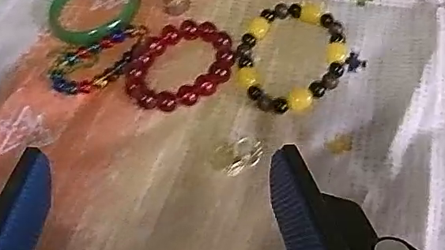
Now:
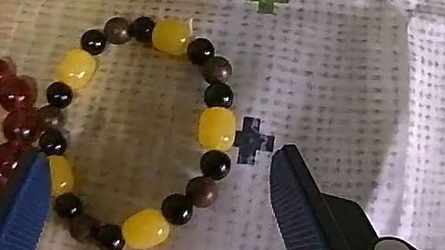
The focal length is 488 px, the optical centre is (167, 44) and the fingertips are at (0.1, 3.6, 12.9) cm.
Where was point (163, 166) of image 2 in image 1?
[308, 72]
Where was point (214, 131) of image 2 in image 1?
[336, 54]
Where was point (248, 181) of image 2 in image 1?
[353, 80]
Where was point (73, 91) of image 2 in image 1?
[257, 38]
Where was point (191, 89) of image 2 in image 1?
[322, 37]
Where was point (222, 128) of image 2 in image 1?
[340, 53]
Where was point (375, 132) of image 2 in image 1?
[419, 58]
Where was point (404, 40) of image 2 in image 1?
[435, 18]
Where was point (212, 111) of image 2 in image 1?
[334, 45]
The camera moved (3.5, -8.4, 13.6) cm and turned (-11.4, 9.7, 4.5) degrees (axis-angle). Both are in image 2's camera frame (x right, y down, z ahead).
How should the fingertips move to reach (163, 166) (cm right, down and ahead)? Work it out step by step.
Match in image 1: (308, 72)
Lens distortion: small
Corrected for the turn = (308, 72) rotated by (11.4, -9.7, -4.5) degrees = (221, -33)
Parallax in y = -33 − 166 = -199 px
Pixels from centre = -33 − 44 = -77 px
Depth = (focal length × move down − pixels from centre × move ahead) ÷ parallax = (488 × (-8.4) − (-77) × 13.6) ÷ (-199) = (-4099.2 − (-1047.2)) ÷ (-199) = -3052 ÷ (-199) = 15.3 cm
Right of the camera = (x − centre x) × depth ÷ focal length = (163 − 167) × 15.3 ÷ 488 = -0.1 cm
Down from the camera = (y − centre y) × depth ÷ focal length = (166 − 44) × 15.3 ÷ 488 = 3.8 cm
From the fingertips = (right, down, depth) − fingertips = (-0.1, 3.8, 15.3) − (0.1, 3.6, 12.9) = (-0.2, 0.2, 2.4) cm
Between the fingers? no
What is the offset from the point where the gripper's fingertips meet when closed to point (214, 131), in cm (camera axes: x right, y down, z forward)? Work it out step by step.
Match in image 1: (336, 54)
Lens distortion: small
Corrected for the turn = (336, 54) rotated by (11.4, -9.7, -4.5) degrees = (246, -52)
Parallax in y = -52 − 131 = -183 px
Pixels from centre = -52 − 44 = -96 px
Depth = (focal length × move down − pixels from centre × move ahead) ÷ parallax = (488 × (-8.4) − (-96) × 13.6) ÷ (-183) = (-4099.2 − (-1305.6)) ÷ (-183) = -2793.6 ÷ (-183) = 15.3 cm
Right of the camera = (x − centre x) × depth ÷ focal length = (214 − 167) × 15.3 ÷ 488 = 1.5 cm
Down from the camera = (y − centre y) × depth ÷ focal length = (131 − 44) × 15.3 ÷ 488 = 2.7 cm
From the fingertips = (right, down, depth) − fingertips = (1.5, 2.7, 15.3) − (0.1, 3.6, 12.9) = (1.4, -0.9, 2.4) cm
Between the fingers? no
